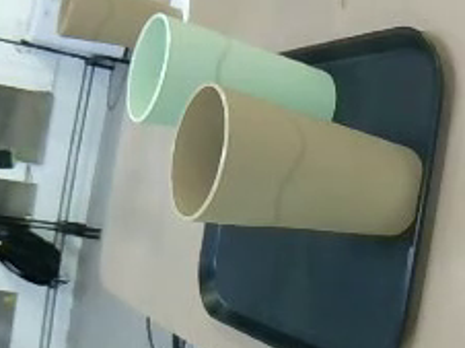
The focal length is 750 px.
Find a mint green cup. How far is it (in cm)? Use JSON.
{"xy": [182, 58], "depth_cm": 52.8}
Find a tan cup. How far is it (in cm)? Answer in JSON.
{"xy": [254, 161], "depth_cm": 42.6}
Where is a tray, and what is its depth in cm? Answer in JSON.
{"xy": [317, 295], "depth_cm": 60.6}
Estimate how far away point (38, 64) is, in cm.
400.4
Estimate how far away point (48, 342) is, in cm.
429.5
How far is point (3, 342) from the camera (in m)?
4.142
